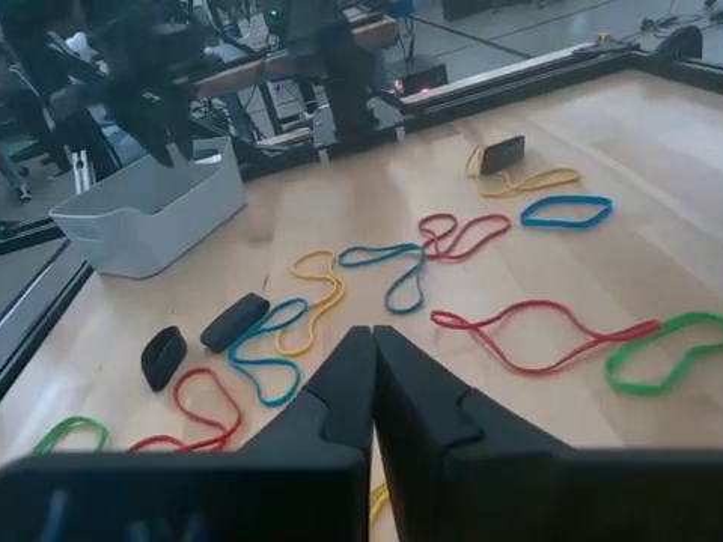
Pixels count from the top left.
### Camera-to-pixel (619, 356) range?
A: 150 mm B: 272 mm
B

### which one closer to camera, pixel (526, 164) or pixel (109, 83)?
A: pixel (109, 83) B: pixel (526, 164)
A

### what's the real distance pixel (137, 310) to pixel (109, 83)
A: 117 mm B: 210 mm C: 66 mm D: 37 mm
B

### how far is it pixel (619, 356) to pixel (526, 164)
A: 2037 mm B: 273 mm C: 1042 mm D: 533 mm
B

